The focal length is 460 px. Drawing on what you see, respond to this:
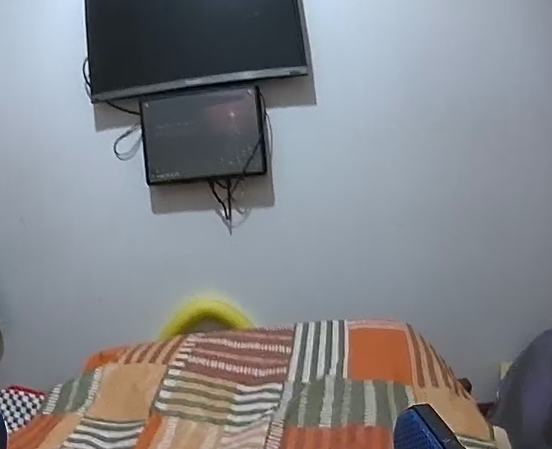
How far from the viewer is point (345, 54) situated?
1.481 meters

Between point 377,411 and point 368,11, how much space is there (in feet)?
4.331

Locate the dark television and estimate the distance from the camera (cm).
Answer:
[198, 28], 141.1 cm

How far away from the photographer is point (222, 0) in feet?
4.602

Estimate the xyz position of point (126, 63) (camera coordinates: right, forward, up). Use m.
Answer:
(-0.477, 1.425, 0.552)

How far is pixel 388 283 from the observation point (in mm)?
1544

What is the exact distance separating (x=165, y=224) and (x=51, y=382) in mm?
810

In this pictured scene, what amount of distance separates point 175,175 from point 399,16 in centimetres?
95.7

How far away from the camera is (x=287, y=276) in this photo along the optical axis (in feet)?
5.089

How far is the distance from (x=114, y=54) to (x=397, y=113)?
960mm

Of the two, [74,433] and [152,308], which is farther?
[152,308]

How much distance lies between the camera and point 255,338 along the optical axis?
0.863m

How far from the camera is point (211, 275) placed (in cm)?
155.6

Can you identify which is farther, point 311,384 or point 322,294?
point 322,294

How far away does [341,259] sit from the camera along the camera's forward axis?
5.054 ft

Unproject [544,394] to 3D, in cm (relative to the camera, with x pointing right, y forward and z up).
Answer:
(92.1, 127.4, -51.8)

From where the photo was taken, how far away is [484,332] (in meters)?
1.550

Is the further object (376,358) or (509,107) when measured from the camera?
(509,107)
